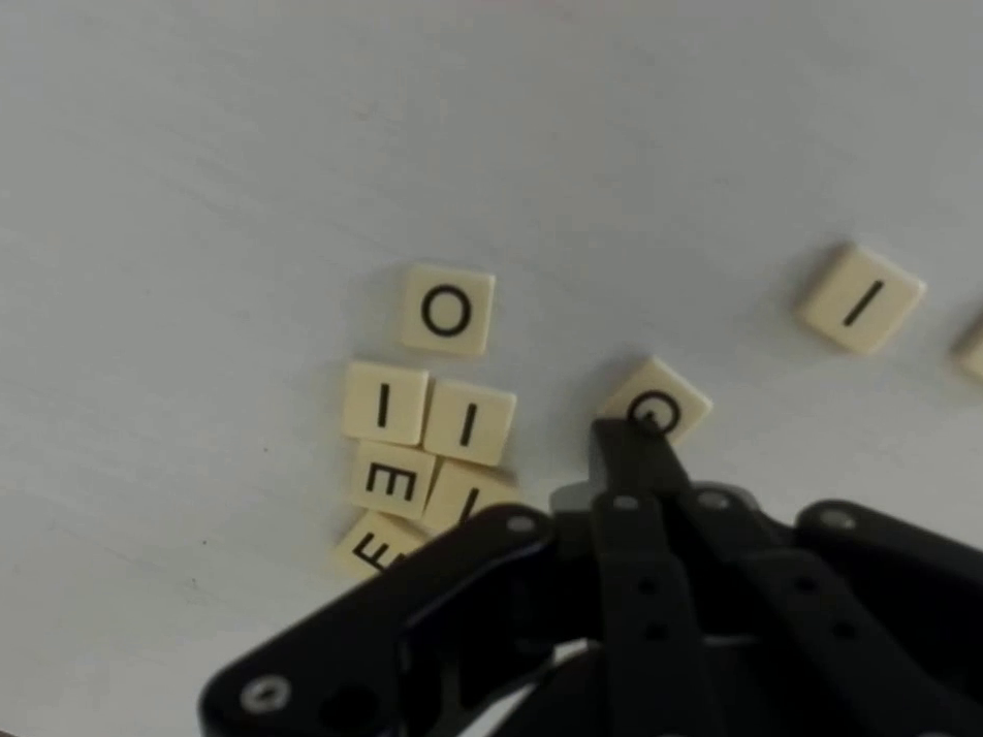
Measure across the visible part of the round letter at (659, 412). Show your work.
Actual span: about 1.9 cm
Edges: (622, 382), (685, 433)
Span in pixels = sqrt((685 - 622)^2 + (433 - 382)^2) = 81 px
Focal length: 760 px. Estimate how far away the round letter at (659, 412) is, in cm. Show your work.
Distance = focal length * actual span / span in pixels = 760 * 1.9 / 81 = 17.8 cm
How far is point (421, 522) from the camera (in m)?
0.183
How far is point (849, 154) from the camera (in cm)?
14.8
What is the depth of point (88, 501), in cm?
19.0
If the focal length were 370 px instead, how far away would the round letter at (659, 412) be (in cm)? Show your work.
Distance = focal length * actual span / span in pixels = 370 * 1.9 / 81 = 8.7 cm
